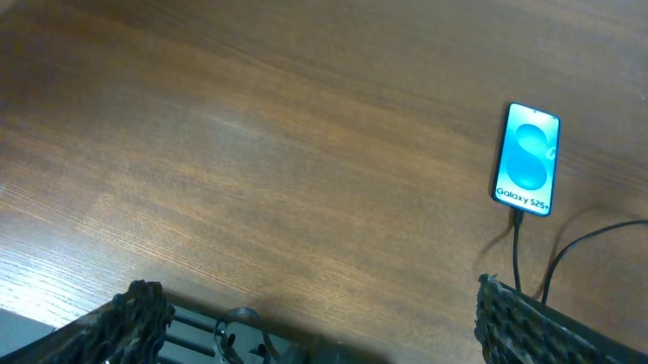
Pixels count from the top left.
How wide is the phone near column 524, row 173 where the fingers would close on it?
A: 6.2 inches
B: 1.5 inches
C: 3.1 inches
C
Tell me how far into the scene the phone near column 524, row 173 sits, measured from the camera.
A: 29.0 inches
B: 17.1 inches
B
